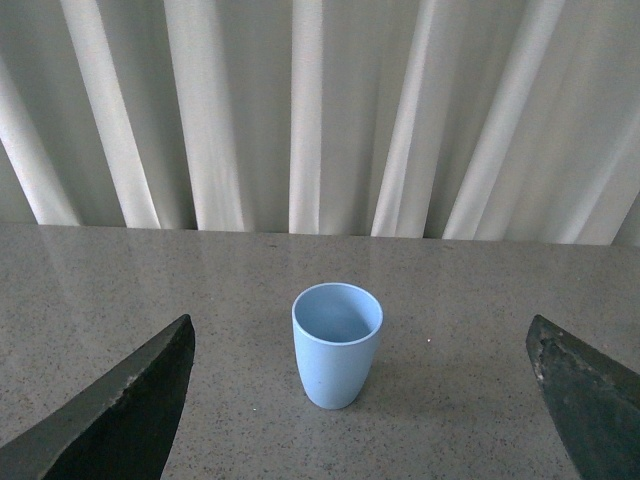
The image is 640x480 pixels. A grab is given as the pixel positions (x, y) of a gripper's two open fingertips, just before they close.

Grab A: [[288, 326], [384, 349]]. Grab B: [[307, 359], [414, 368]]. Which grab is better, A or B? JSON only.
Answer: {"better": "A", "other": "finger_hits_object"}

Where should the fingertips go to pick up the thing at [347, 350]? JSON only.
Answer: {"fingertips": [[286, 331], [385, 338]]}

